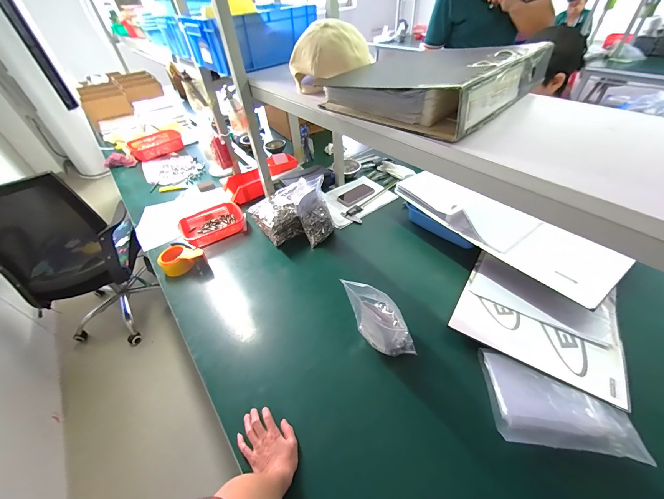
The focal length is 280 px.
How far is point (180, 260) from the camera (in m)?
0.868
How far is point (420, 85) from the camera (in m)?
0.483
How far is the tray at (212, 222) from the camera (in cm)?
104.9
